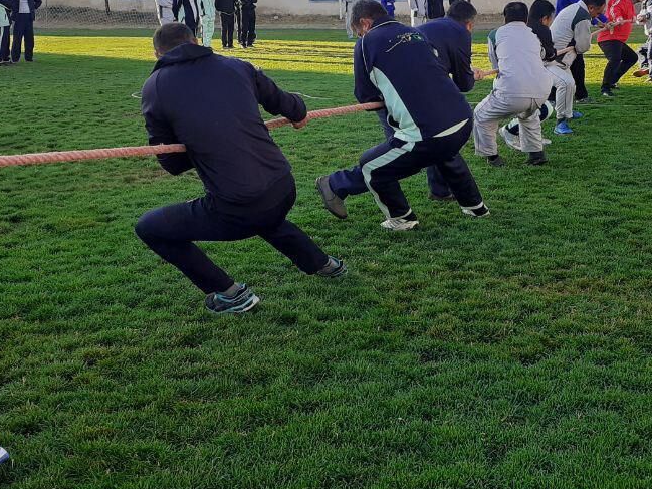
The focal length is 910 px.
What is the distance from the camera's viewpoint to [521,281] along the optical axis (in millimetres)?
5555

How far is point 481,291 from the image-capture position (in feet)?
17.7

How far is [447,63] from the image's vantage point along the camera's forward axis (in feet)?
22.9

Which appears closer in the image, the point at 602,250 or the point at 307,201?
the point at 602,250

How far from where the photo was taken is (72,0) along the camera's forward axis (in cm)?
4039

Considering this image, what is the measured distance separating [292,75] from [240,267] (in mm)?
11313

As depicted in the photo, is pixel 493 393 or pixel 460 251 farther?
pixel 460 251

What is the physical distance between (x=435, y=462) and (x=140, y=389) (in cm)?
153

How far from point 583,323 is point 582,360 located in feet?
1.62

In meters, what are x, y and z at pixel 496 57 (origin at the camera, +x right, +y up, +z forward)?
(1.55, 1.69, 8.15)

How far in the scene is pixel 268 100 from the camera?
5.15m

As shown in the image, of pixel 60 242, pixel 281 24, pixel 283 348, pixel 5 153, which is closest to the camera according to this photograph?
pixel 283 348

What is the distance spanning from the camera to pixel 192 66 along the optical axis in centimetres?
478

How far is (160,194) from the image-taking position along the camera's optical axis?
8.24 m

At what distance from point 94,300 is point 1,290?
67 centimetres

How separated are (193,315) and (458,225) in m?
2.41

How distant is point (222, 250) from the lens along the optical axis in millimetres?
6449

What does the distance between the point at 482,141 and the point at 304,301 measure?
153 inches

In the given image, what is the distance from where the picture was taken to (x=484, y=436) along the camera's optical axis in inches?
146

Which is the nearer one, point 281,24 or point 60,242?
point 60,242

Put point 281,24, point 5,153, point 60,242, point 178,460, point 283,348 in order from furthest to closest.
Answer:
point 281,24
point 5,153
point 60,242
point 283,348
point 178,460

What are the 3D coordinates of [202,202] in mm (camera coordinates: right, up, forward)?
(-663, 231, 5045)

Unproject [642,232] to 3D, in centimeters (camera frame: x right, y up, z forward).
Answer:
(228, 9, 642)
